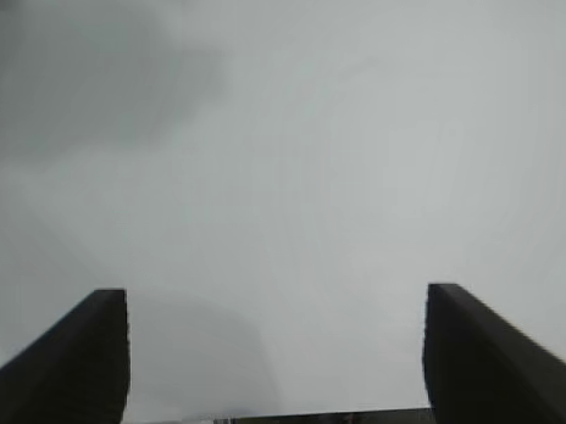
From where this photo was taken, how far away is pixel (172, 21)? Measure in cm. 25.5 cm
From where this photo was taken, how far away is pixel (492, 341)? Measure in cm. 9.6 cm
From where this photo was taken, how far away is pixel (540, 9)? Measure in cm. 26.9 cm
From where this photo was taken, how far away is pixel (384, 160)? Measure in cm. 28.4 cm
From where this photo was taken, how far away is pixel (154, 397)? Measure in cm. 31.2 cm
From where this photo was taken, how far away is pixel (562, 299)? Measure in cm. 31.6 cm
